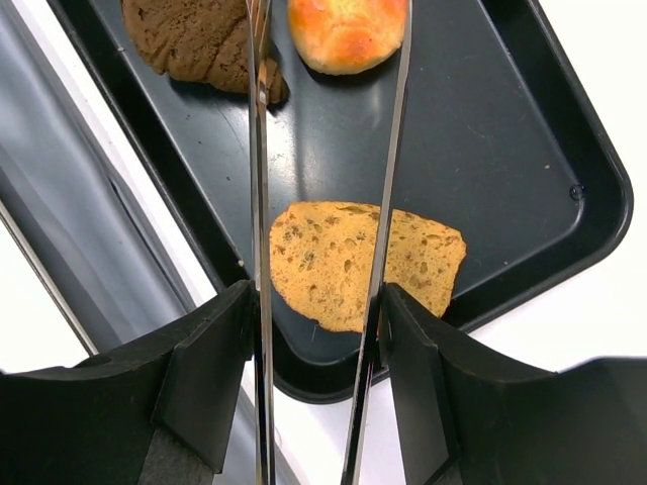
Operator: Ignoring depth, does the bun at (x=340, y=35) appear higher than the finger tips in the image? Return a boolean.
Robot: True
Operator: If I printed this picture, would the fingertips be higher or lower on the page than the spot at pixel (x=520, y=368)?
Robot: Higher
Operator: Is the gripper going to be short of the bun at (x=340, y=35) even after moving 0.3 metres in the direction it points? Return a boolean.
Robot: False
